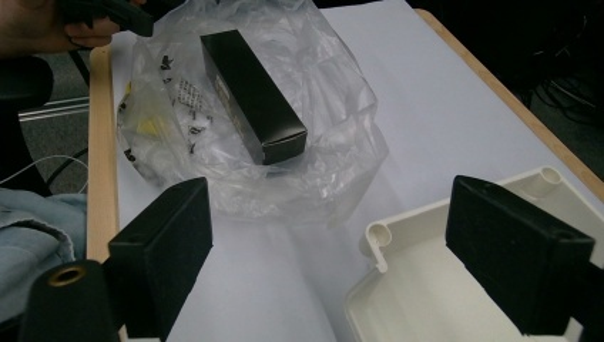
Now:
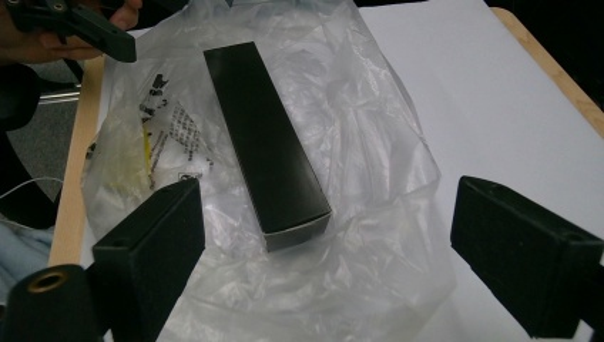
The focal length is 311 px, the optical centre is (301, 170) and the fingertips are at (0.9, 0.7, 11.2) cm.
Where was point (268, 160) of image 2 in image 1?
[260, 102]
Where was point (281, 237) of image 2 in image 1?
[274, 148]
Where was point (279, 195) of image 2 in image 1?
[271, 122]
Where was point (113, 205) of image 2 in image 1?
[146, 142]
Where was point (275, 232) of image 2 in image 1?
[271, 143]
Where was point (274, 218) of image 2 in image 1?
[269, 135]
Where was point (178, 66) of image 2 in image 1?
[179, 49]
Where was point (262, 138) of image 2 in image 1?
[254, 90]
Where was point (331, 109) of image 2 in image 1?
[299, 75]
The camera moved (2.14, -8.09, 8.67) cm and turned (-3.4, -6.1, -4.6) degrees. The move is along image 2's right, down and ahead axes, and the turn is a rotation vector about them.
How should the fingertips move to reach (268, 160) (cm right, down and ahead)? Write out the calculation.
Same point in image 1: (260, 102)
Lens distortion: small
With the camera's turn undone = (260, 102) rotated by (3.4, 6.1, 4.6) degrees = (299, 81)
Parallax in y = 81 - 160 = -79 px
Pixels from centre = 81 - 170 = -89 px
Depth = (focal length × move down - pixels from centre × move ahead) / parallax = (311 × (-8.09) - (-89) × 8.67) / (-79) = (-2515.99 - (-771.63)) / (-79) = -1744.36 / (-79) = 22.1 cm
Right of the camera = (x - centre x) × depth / focal length = (268 - 301) × 22.1 / 311 = -2.3 cm
Down from the camera = (y - centre y) × depth / focal length = (160 - 170) × 22.1 / 311 = -0.7 cm
From the fingertips = (right, down, depth) - fingertips = (-2.3, -0.7, 22.1) - (0.9, 0.7, 11.2) = (-3.2, -1.4, 10.9) cm
Between the fingers? no
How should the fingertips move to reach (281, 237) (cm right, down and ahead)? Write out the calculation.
Same point in image 1: (274, 148)
Lens distortion: small
With the camera's turn undone = (274, 148) rotated by (3.4, 6.1, 4.6) degrees = (310, 129)
Parallax in y = 129 - 237 = -108 px
Pixels from centre = 129 - 170 = -41 px
Depth = (focal length × move down - pixels from centre × move ahead) / parallax = (311 × (-8.09) - (-41) × 8.67) / (-108) = (-2515.99 - (-355.47)) / (-108) = -2160.52 / (-108) = 20.0 cm
Right of the camera = (x - centre x) × depth / focal length = (281 - 301) × 20.0 / 311 = -1.3 cm
Down from the camera = (y - centre y) × depth / focal length = (237 - 170) × 20.0 / 311 = 4.3 cm
From the fingertips = (right, down, depth) - fingertips = (-1.3, 4.3, 20.0) - (0.9, 0.7, 11.2) = (-2.2, 3.6, 8.8) cm
Between the fingers? no
